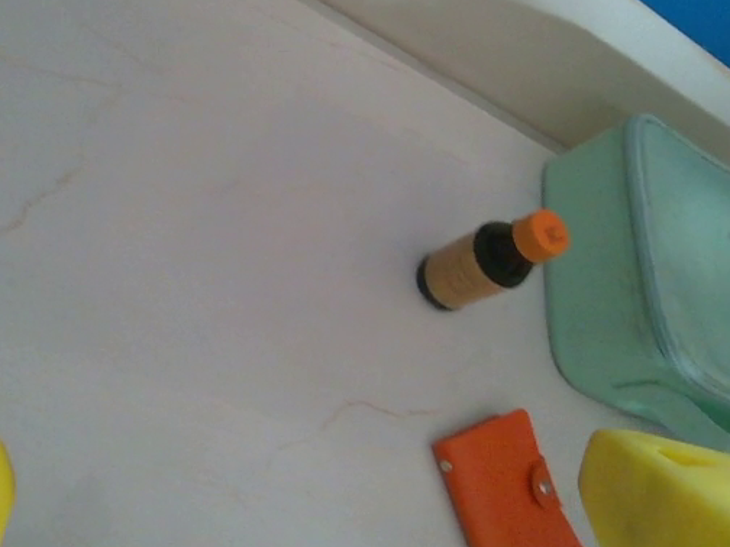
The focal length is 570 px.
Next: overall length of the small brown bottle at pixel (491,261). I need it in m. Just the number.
0.10
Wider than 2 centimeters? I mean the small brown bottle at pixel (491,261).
yes
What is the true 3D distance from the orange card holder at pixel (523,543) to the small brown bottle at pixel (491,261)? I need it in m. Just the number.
0.17
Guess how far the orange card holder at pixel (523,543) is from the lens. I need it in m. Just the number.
0.34
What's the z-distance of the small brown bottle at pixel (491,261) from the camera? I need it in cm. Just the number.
34
